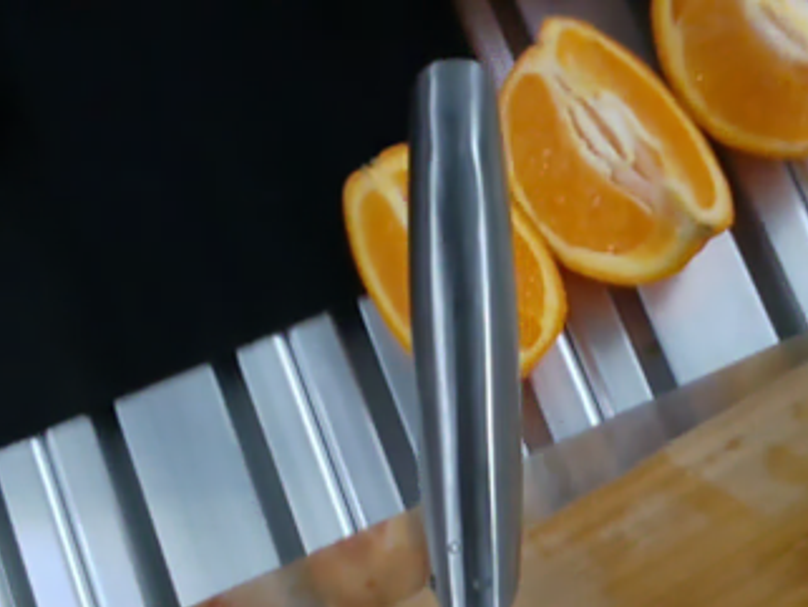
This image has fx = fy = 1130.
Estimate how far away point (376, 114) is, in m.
0.351
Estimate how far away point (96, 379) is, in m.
0.347
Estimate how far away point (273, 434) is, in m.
0.341
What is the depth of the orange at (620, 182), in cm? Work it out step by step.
Physical size ≈ 7.2 cm
Edge pixels: (524, 57), (683, 265)
Size in the image = √((683 − 524)² + (265 − 57)²) = 262 px
Distance = focal length × physical size / size in the image = 1130 × 7.2 / 262 = 31.1 cm
